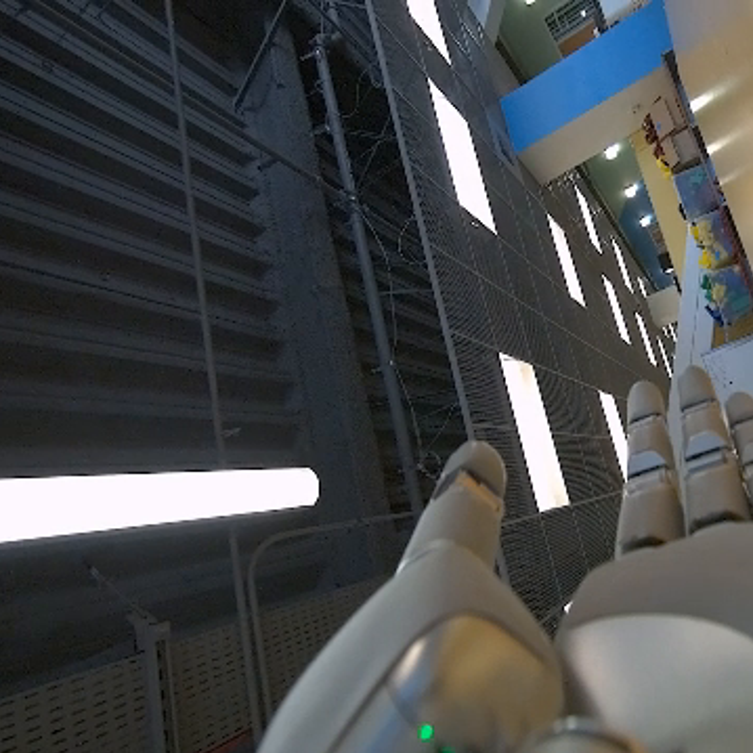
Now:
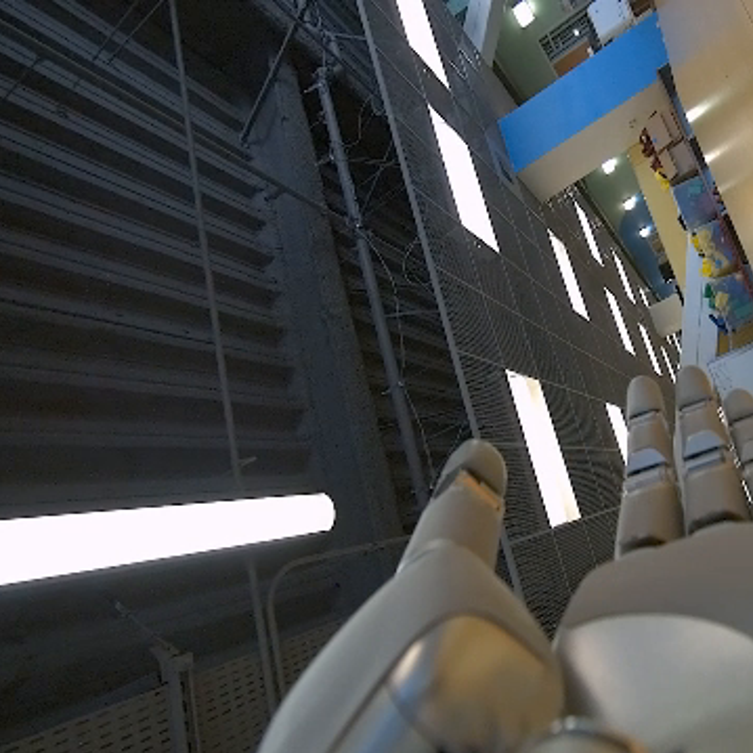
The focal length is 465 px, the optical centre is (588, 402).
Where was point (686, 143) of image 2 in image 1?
[690, 131]
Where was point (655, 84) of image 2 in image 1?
[660, 70]
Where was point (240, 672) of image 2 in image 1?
[218, 643]
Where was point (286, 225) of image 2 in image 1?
[279, 196]
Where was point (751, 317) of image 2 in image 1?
[747, 310]
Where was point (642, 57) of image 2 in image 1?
[648, 41]
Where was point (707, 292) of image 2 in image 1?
[705, 284]
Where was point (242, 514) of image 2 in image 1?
[224, 486]
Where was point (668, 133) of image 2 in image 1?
[671, 120]
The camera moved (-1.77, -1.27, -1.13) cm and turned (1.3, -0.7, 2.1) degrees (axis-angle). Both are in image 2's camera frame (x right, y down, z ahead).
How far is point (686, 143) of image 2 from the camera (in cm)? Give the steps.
Same point in image 1: (690, 131)
Lens distortion: small, but non-square pixels can throw off triangulation
Depth by eye ≈ 550.2 cm
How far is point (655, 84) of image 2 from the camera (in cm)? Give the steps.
Same point in image 1: (660, 70)
Lens distortion: small, but non-square pixels can throw off triangulation
Depth by eye ≈ 563.0 cm
